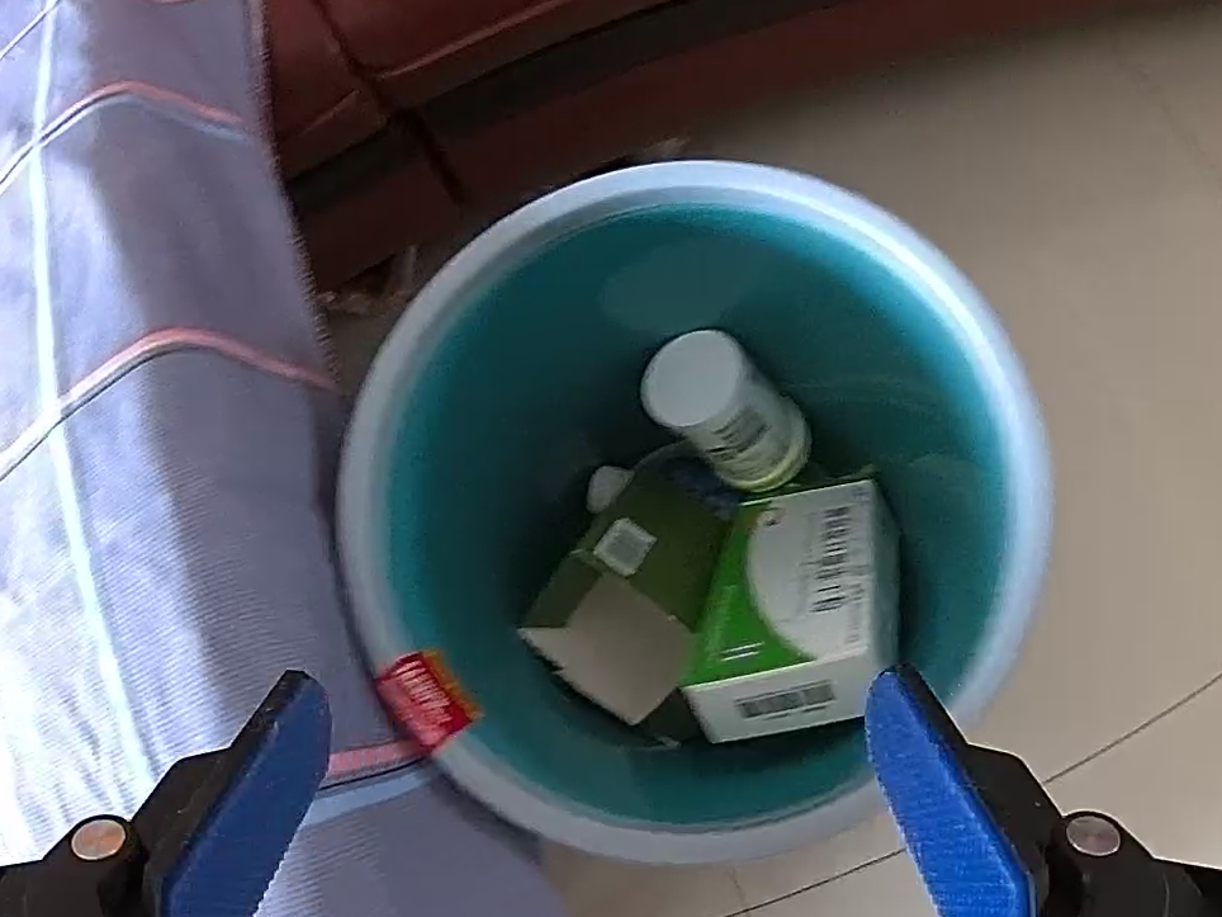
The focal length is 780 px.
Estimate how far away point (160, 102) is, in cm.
29.3
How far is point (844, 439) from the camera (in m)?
0.384
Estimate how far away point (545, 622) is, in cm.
36.2
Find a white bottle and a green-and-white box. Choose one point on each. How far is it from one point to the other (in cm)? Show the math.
White bottle: pixel (699, 386), depth ≈ 35.2 cm
Green-and-white box: pixel (797, 632), depth ≈ 28.0 cm
Difference across the image ≈ 10.3 cm
Depth difference = 35.2 − 28.0 = 7.2 cm
Straight-line distance = √(difference across the image² + depth difference²) = √(10.3² + 7.2²) = 12.6 cm
